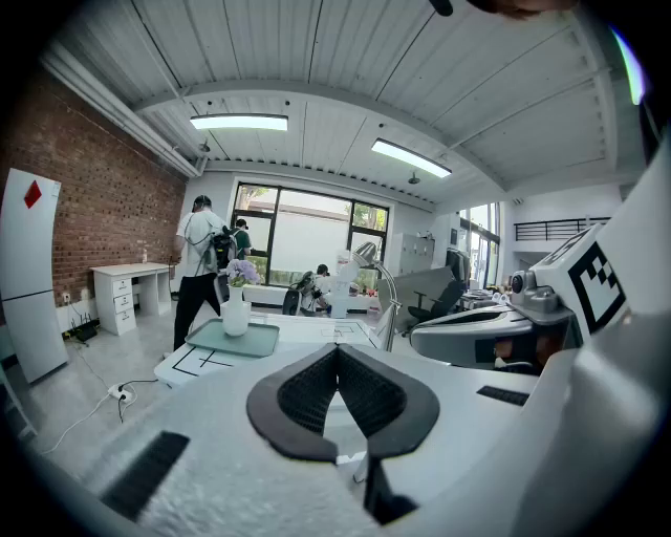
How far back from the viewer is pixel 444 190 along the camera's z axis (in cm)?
266.8

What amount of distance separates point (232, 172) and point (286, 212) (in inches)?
54.78

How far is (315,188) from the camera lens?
301.2 centimetres

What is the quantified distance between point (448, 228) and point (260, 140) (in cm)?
468.8

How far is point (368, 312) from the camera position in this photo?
3186mm

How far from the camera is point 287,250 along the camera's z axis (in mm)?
3176

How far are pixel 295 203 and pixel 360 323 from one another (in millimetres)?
2973

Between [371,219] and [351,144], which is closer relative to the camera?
[351,144]

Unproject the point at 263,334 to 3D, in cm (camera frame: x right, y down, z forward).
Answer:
(-30.7, 28.9, 61.3)

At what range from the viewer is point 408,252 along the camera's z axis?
3004 millimetres

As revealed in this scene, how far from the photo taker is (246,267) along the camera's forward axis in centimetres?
53.9

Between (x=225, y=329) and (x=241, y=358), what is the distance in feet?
0.544

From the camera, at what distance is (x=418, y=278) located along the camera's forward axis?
9.019 ft

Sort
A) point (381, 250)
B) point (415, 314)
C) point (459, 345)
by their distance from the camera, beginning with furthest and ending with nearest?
point (381, 250) > point (415, 314) > point (459, 345)

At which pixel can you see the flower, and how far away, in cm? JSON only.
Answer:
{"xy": [242, 273], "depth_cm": 53.2}

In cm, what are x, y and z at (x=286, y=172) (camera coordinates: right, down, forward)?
(-92.4, -178.6, 267.7)

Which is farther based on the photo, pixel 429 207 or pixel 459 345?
pixel 429 207

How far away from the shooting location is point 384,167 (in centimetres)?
238.7
